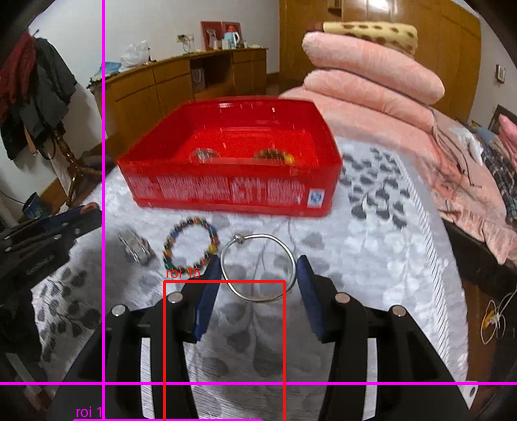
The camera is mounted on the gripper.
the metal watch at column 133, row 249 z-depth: 16.9 cm
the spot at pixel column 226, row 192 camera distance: 19.3 cm
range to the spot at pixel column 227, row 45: 157.6 cm
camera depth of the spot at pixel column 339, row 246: 18.5 cm
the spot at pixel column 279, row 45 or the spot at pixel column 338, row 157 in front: the spot at pixel column 338, row 157
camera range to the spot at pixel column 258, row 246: 18.9 cm
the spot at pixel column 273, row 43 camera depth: 264.1 cm
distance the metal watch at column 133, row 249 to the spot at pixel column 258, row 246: 12.8 cm
